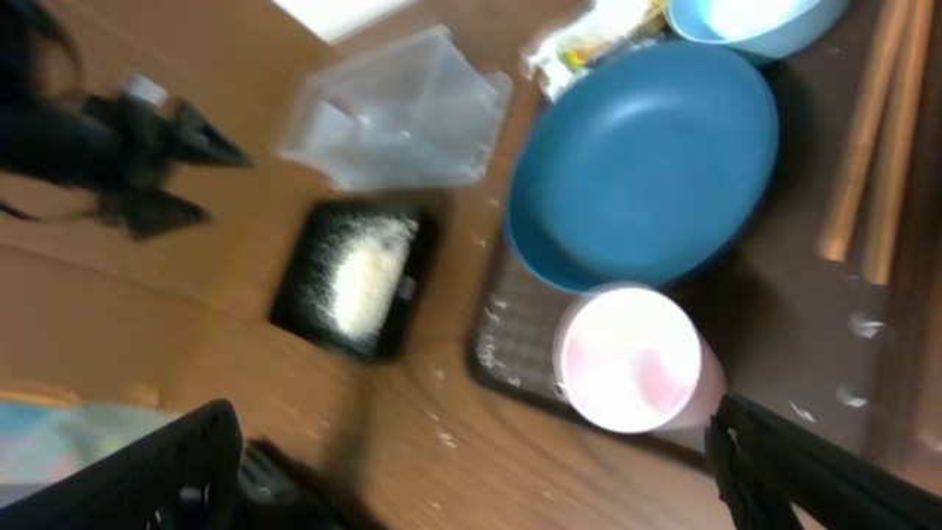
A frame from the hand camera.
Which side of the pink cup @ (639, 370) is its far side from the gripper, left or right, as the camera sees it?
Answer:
right
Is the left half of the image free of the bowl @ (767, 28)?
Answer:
yes
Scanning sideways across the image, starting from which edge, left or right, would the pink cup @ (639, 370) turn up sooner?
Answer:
right
